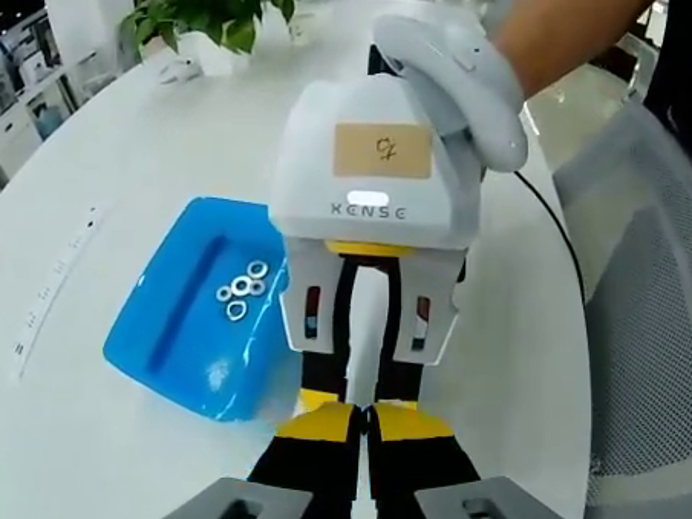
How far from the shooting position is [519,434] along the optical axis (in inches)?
7.48

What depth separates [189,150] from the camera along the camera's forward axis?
41.7 centimetres

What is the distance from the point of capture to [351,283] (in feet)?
0.53

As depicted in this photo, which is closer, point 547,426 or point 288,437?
point 288,437

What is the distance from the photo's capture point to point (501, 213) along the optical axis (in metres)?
0.32

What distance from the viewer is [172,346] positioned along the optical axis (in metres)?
0.24

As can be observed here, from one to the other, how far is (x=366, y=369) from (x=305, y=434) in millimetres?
152

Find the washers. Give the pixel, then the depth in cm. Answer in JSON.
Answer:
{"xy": [244, 291], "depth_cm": 26.9}

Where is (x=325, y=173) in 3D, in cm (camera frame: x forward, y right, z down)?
(8.4, -0.6, -2.3)

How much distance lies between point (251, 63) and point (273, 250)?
1.878 ft

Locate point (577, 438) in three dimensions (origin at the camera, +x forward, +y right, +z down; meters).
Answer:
(0.178, 0.181, 0.143)

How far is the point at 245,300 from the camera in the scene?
0.27 metres

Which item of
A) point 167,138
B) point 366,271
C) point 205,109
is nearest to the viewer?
point 366,271

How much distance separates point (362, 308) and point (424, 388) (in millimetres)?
82

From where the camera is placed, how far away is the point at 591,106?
7.026ft

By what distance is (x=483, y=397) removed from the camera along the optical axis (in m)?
0.21

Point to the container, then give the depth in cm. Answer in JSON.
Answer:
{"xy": [195, 311], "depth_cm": 26.1}

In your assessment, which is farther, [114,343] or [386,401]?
[114,343]

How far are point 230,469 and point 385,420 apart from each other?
6.49 inches
